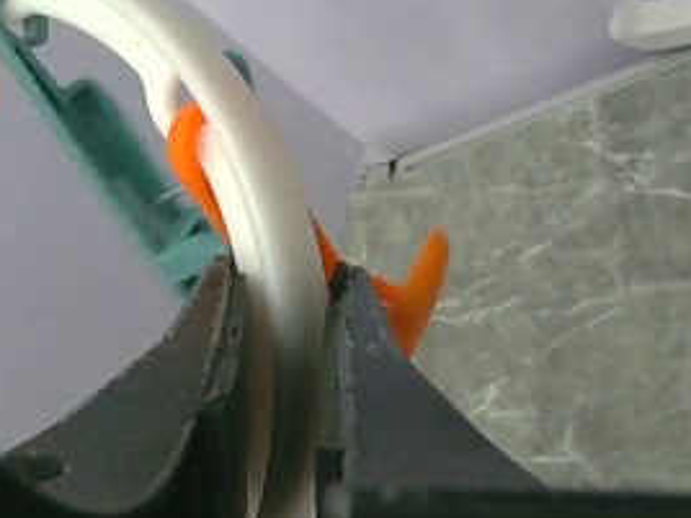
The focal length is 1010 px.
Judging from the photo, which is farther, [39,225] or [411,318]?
[39,225]

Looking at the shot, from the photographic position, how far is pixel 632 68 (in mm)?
684

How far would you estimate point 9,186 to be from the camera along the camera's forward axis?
58.2 centimetres

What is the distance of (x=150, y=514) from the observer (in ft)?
0.214

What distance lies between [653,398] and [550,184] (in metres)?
0.180

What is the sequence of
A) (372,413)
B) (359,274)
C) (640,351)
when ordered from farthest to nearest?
(640,351) > (359,274) > (372,413)

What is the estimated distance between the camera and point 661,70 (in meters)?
0.665

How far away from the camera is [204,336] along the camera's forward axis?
114 millimetres

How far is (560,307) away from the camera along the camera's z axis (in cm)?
62.8

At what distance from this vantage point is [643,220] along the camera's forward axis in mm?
618

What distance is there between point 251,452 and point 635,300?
502 mm

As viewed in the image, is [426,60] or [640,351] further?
[426,60]

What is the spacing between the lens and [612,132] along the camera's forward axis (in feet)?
2.193

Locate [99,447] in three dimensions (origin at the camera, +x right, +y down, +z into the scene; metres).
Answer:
(-0.020, 0.015, 0.083)

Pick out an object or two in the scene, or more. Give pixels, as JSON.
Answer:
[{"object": "hanger", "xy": [253, 163]}]

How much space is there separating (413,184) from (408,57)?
9.7 centimetres

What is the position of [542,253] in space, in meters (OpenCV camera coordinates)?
(0.128, -0.004, 0.658)
